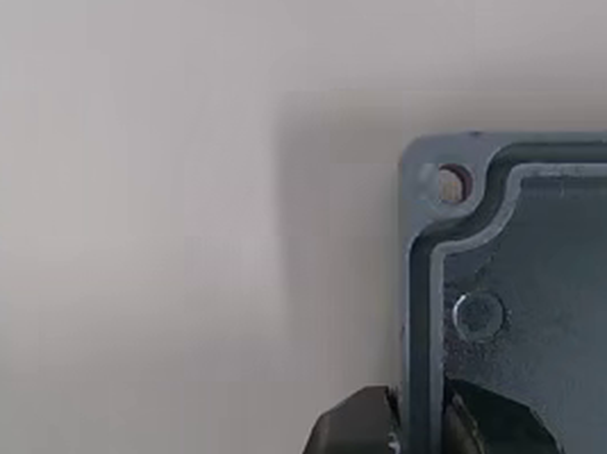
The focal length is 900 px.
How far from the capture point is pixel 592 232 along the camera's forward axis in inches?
3.79

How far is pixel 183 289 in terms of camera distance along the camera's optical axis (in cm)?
10.5

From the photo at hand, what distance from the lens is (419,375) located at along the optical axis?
0.282ft

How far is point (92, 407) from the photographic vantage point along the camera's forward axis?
104 millimetres

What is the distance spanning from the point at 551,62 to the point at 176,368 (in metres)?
0.056

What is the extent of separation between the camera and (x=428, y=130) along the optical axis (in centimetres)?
10.5

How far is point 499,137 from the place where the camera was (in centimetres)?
8.5

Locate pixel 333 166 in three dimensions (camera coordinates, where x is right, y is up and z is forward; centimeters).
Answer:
(0.4, 0.7, 10.6)

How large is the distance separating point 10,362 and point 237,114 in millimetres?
39

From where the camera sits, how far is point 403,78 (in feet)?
0.343

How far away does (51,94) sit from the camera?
0.347 feet

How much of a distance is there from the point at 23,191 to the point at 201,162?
21mm

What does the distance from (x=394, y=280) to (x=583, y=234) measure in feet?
0.073

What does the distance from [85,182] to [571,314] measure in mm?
57

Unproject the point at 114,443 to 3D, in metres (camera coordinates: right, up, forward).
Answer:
(-0.022, -0.026, 0.104)

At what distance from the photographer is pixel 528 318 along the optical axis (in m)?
0.097

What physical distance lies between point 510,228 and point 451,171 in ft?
0.045

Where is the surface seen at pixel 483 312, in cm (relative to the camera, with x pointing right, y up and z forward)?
(2.0, -0.9, 9.7)
